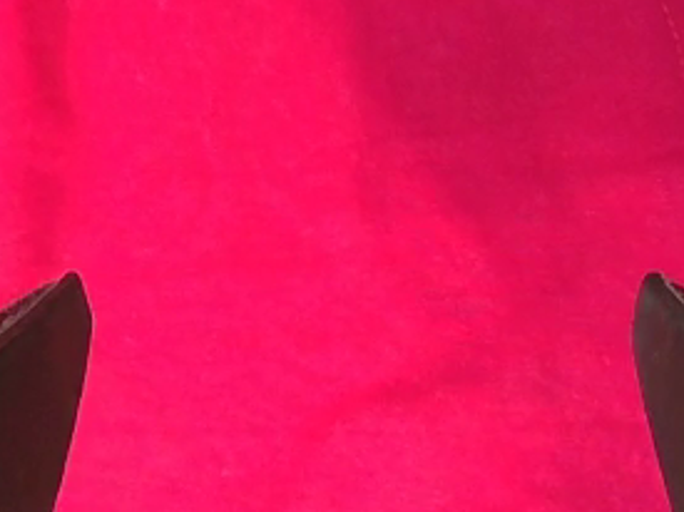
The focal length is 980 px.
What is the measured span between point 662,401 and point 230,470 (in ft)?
0.420

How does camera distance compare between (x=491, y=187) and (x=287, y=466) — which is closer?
(x=491, y=187)

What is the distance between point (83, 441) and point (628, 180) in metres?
0.158

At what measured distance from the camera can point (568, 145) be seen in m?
0.177

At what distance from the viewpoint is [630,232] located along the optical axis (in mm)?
177

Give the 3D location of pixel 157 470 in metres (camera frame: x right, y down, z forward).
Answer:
(-0.046, 0.053, 0.251)

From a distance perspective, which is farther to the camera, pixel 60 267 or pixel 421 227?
pixel 60 267

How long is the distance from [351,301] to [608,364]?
54 mm

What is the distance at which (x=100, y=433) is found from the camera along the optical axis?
0.837 ft

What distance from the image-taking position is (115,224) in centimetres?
23.3

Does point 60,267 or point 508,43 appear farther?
point 60,267

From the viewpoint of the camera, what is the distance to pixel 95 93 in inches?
8.83

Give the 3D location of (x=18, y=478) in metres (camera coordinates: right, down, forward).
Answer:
(-0.040, 0.027, 0.124)

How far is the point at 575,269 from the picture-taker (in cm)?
18.3

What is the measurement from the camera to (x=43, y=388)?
132mm

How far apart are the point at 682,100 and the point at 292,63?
0.079 meters

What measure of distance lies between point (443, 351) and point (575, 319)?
0.029 metres

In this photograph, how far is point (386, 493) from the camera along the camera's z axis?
8.78 inches

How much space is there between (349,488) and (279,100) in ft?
0.295

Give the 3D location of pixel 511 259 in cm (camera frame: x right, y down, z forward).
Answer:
(3.3, 0.0, 18.9)

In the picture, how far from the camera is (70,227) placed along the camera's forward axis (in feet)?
0.789
